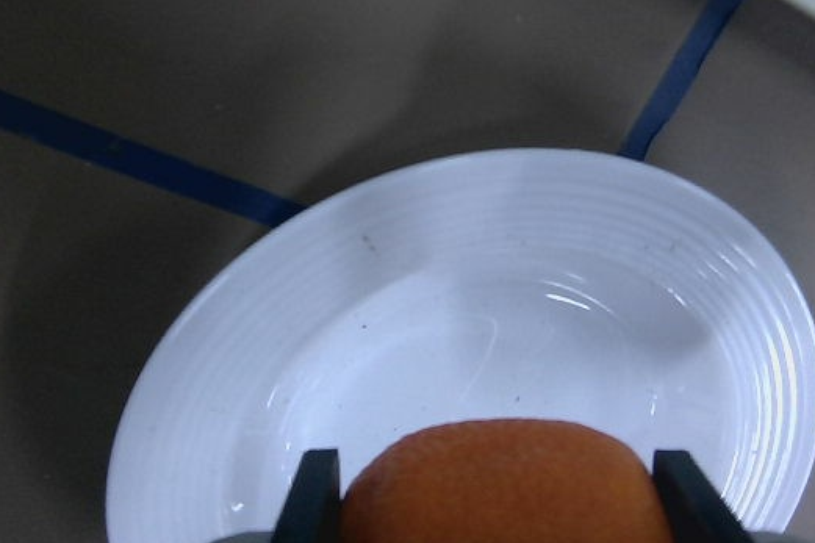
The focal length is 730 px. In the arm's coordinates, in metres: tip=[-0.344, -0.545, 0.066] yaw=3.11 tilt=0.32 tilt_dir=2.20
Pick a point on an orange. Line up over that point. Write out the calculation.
Orange: pixel (513, 509)
Where the gripper would land: (492, 487)
Gap right in the picture ≈ 0.000 m
Gap up in the picture ≈ 0.009 m (as if seen from straight overhead; perspective puts the point's pixel below the landing spot)
Picture right, in the arm's axes = (cos(yaw), sin(yaw)) = (cos(3.11), sin(3.11)) = (-1.000, 0.032)
Picture up, in the arm's axes = (-sin(yaw), cos(yaw)) = (-0.032, -1.000)
Move = gap right * picture right + gap up * picture up = 0.000 * (-1.000, 0.032) + 0.009 * (-0.032, -1.000) = (0.000, -0.009) m
Target = tip + move = (-0.344, -0.545) + (0.000, -0.009) = (-0.344, -0.554) m
Distance to move = sqrt(0.000^2 + (-0.009)^2) = 0.009 m
Lined up before the move (within 0.02 m)? 0.009 < 0.02, so yes
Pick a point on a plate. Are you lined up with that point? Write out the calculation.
Plate: pixel (513, 282)
Where the gripper would land: (492, 487)
Gap right in the picture ≈ 0.022 m
Gap up in the picture ≈ 0.021 m
Picture right, in the arm's axes = (cos(yaw), sin(yaw)) = (cos(3.11), sin(3.11)) = (-1.000, 0.032)
Picture up, in the arm's axes = (-sin(yaw), cos(yaw)) = (-0.032, -1.000)
Move = gap right * picture right + gap up * picture up = 0.022 * (-1.000, 0.032) + 0.021 * (-0.032, -1.000) = (-0.023, -0.020) m
Target = tip + move = (-0.344, -0.545) + (-0.023, -0.020) = (-0.367, -0.565) m
Distance to move = sqrt((-0.023)^2 + (-0.020)^2) = 0.030 m
Lined up (within 0.02 m)? 0.030 >= 0.02, so no
